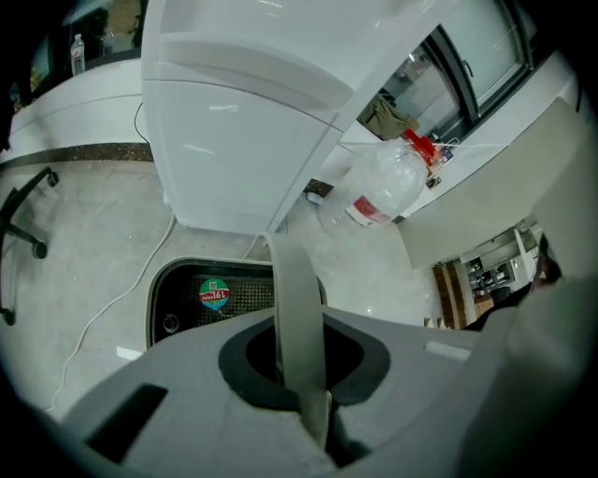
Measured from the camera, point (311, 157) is twenty-two centimetres away.
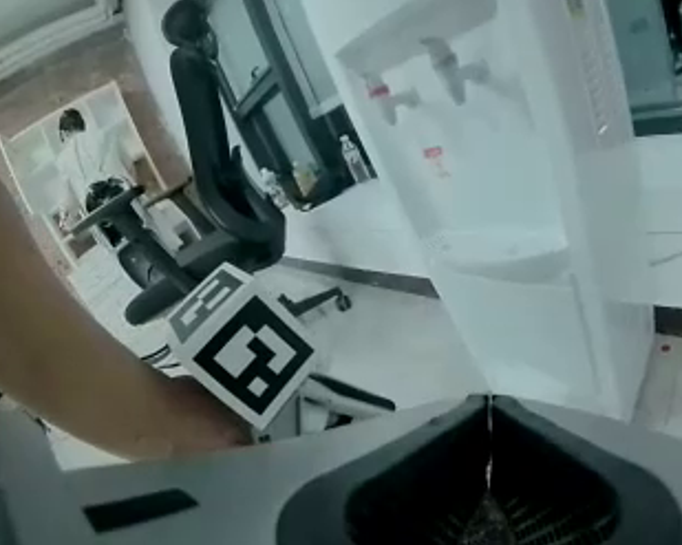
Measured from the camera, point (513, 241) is thirty-six centimetres away.
